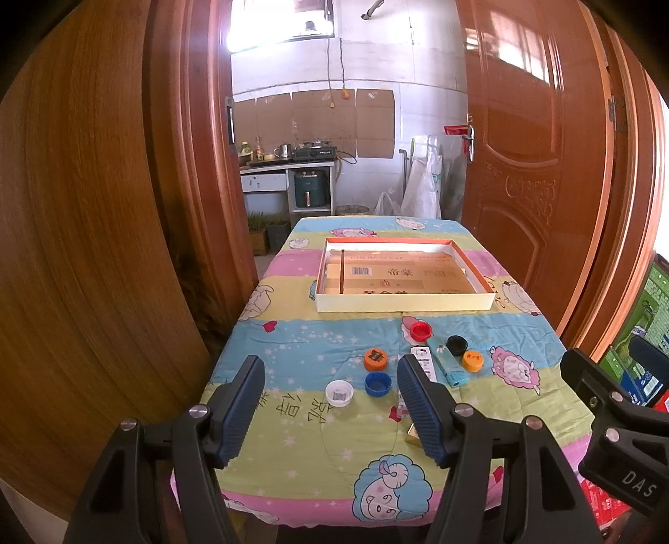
The camera sees the cap @ (x=376, y=360) at a depth of 302 mm.
Measured from the camera, the closer of pixel (x=333, y=318) and pixel (x=321, y=237) is pixel (x=333, y=318).
Pixel (x=375, y=495) sits 175 mm from the camera.
The distance from the camera to the tray @ (x=404, y=303) is 383 mm.
As the crow flies, the cap @ (x=376, y=360) to the tray @ (x=404, y=303) is 119 mm.
